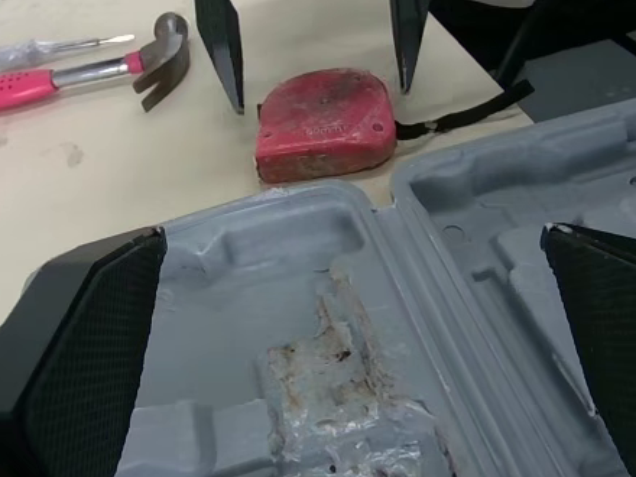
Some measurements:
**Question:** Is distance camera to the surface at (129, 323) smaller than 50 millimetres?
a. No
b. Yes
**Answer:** a. No

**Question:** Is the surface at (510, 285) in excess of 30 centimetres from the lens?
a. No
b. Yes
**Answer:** a. No

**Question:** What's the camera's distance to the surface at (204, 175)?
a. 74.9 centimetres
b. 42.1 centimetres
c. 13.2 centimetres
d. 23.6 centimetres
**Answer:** d. 23.6 centimetres

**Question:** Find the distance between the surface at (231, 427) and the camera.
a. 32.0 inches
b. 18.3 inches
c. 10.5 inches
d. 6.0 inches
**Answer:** d. 6.0 inches

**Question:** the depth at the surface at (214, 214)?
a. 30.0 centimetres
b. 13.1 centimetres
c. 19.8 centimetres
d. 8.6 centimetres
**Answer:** c. 19.8 centimetres

